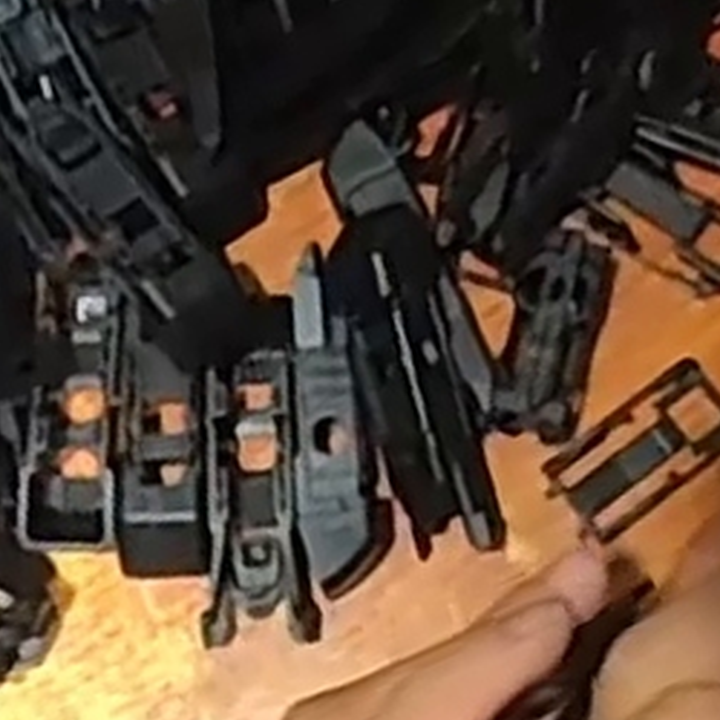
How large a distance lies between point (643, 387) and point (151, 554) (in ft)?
0.343

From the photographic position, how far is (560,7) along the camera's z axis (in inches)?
13.50

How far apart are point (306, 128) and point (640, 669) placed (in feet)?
0.507

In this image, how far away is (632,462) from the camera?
347 mm

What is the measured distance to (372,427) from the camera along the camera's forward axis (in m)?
0.334

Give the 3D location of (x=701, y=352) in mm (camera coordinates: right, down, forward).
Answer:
(70, -2, 350)

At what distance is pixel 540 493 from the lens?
34.4 cm

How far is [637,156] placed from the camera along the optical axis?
0.351 m

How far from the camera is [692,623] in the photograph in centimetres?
22.7

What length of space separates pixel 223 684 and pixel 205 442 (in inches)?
1.88

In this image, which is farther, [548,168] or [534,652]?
[548,168]

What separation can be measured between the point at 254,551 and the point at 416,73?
0.328 feet

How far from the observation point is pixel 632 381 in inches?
13.76

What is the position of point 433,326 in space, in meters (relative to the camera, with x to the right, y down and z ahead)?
(0.014, -0.006, 0.334)

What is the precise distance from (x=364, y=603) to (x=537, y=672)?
103 mm

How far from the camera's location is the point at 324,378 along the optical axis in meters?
0.336

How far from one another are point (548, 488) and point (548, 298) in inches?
1.52

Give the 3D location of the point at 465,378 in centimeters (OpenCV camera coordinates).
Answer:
(2.1, 0.4, 33.3)

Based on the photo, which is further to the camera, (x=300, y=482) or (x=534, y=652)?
(x=300, y=482)

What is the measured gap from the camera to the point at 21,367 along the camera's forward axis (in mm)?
342
